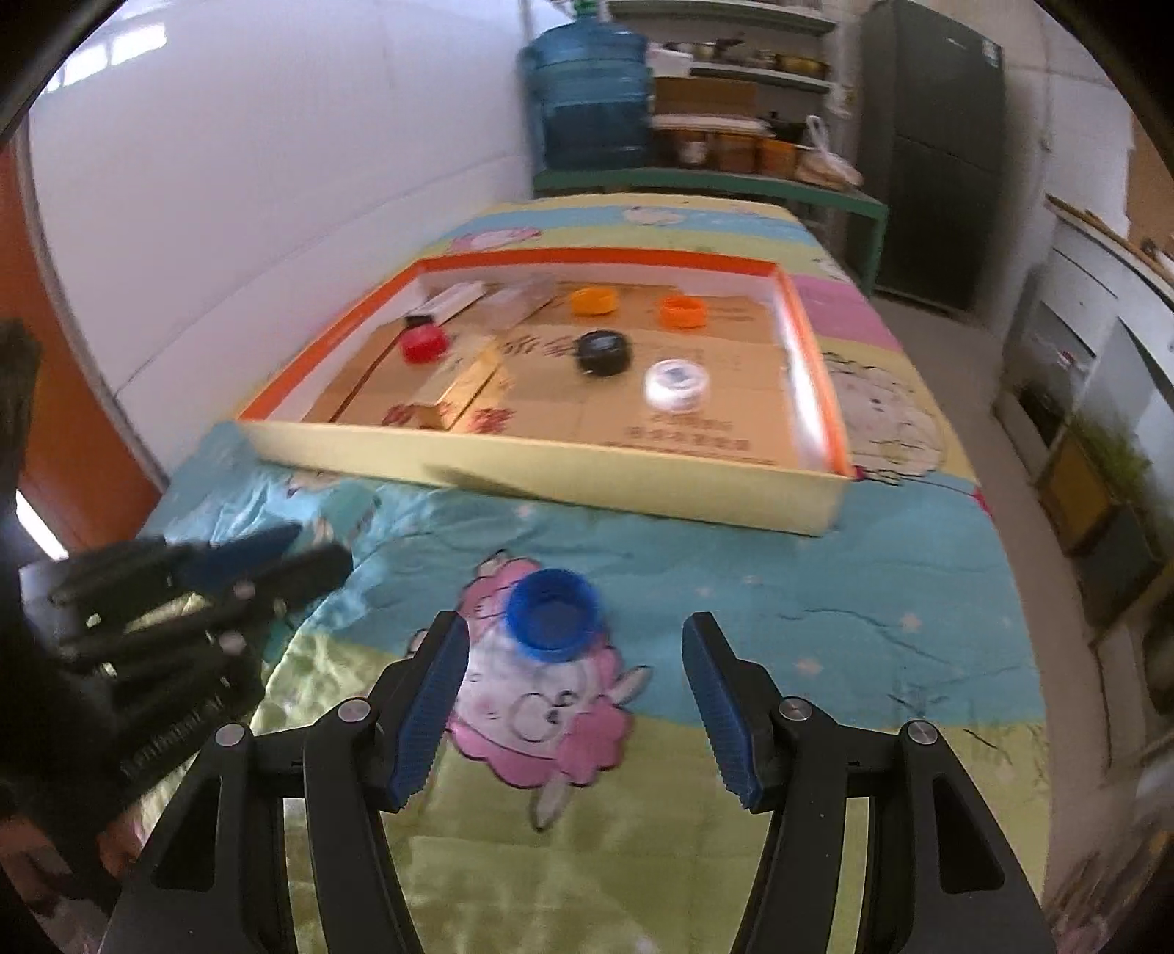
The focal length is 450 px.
Suppose the picture is drawn on a screen starting at its top row. Which shows up first, the black cap at 601,352 or the blue cap at 552,607? the black cap
Dragging both straight at the camera, does the black cap at 601,352 reach it after the blue cap at 552,607? yes
